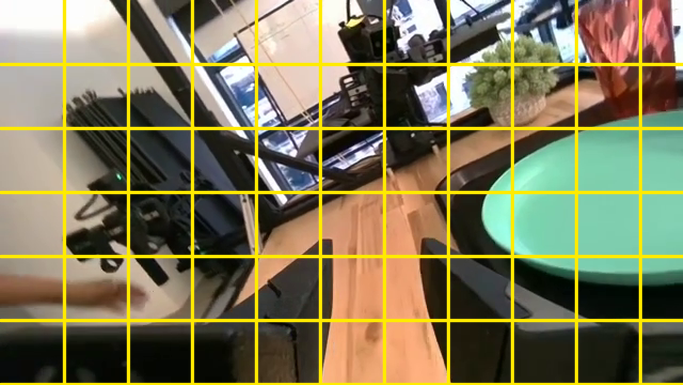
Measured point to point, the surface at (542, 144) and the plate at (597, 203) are 19.6 cm apart.
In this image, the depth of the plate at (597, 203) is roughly 35.2 cm.
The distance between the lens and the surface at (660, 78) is 42.5 cm.
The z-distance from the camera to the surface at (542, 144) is 52.4 cm.
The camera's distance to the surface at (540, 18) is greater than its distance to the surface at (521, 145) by 167.2 cm.
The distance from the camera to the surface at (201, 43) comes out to 335.2 cm.
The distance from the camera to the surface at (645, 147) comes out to 38.1 cm.
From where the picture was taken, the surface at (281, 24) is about 319.0 cm away.
